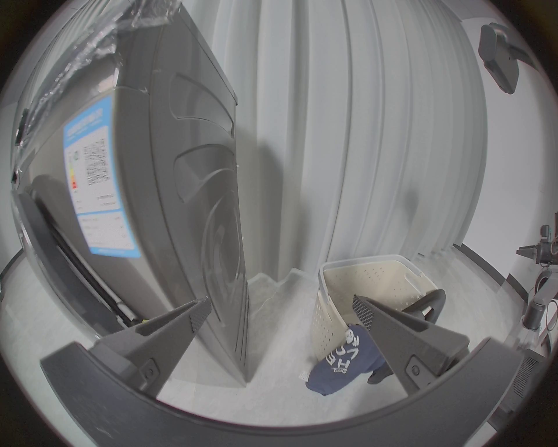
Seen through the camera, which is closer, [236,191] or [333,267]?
[236,191]

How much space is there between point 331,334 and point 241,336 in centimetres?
26.9

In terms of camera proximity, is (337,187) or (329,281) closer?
(329,281)

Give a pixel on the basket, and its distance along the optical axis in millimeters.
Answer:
[372, 278], 526 millimeters

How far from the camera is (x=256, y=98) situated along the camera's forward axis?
49.3 centimetres

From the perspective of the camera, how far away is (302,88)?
0.477m

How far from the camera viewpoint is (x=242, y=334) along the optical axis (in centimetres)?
40.4

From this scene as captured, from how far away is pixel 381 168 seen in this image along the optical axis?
667 millimetres

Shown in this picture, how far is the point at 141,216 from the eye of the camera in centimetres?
7.9

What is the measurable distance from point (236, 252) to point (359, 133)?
70.0 cm

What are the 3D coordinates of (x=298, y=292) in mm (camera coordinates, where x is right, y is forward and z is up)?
(104, 765, -373)

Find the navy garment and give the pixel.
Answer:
(342, 361)

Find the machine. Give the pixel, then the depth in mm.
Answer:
(175, 203), 119 mm

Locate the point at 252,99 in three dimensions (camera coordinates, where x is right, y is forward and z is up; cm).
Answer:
(-10.5, 48.1, 47.7)

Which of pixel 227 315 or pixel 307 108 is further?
pixel 307 108

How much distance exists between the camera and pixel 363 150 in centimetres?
58.6

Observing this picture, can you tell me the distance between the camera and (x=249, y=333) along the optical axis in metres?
0.550

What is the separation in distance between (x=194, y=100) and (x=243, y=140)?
43.0 cm

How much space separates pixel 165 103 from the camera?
0.274 ft

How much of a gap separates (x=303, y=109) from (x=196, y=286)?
0.679 metres
